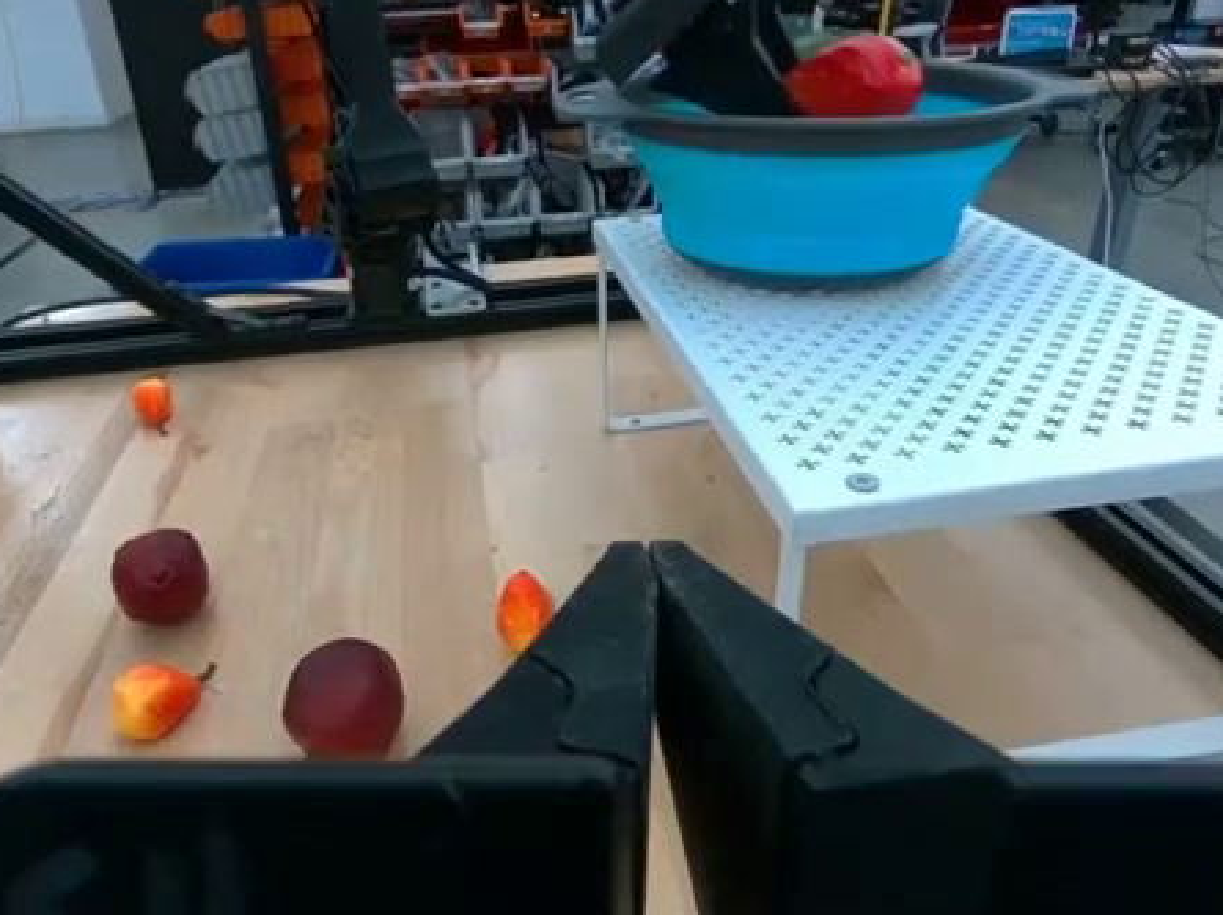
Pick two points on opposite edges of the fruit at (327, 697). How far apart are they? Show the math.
Real span ≈ 4.4 cm
Endpoints: (287, 697), (402, 697)
Span in pixels = 402 - 287 = 115 px
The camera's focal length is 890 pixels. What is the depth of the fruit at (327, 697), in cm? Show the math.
Depth = focal length × real span / span in pixels = 890 × 4.4 / 115 = 34.1 cm
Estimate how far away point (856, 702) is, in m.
0.07
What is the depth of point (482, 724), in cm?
6.3
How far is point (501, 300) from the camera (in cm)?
76.9
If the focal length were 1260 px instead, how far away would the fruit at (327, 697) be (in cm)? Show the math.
Depth = focal length × real span / span in pixels = 1260 × 4.4 / 115 = 48.2 cm
